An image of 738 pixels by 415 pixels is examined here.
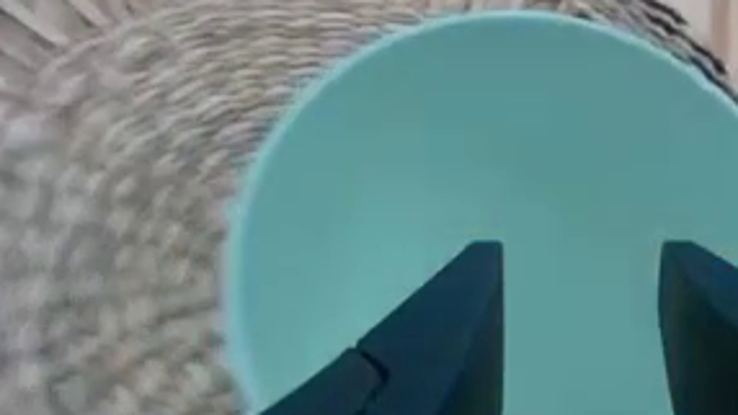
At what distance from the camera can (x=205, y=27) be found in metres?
0.316

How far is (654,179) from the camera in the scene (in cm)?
24.1

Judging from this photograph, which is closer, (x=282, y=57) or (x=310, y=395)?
(x=310, y=395)

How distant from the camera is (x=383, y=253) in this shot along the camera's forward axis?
0.270 m

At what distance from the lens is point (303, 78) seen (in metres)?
0.307

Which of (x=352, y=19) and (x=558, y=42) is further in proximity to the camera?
(x=352, y=19)

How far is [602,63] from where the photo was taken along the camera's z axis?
0.761ft

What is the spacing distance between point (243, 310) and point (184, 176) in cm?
8.9

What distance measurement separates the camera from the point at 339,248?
0.259 m

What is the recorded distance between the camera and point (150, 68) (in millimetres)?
309

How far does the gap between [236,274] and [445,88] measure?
79mm

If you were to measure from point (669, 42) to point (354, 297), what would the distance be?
0.548 feet

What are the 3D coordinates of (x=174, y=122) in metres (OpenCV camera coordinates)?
(-0.065, -0.030, 0.300)

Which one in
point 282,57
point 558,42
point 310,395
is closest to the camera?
point 310,395

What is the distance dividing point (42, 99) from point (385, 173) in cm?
12.6

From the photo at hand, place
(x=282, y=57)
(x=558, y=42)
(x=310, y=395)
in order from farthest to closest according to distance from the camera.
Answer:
(x=282, y=57), (x=558, y=42), (x=310, y=395)

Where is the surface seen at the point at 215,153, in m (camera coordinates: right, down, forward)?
(-0.050, -0.019, 0.295)

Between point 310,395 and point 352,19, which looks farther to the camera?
point 352,19

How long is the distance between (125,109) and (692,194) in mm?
191

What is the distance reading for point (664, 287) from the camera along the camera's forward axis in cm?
10.0

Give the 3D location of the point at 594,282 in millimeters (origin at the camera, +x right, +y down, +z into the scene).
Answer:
(74, 24, 267)

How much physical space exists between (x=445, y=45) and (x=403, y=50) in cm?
1.2

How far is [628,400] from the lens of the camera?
24.7cm
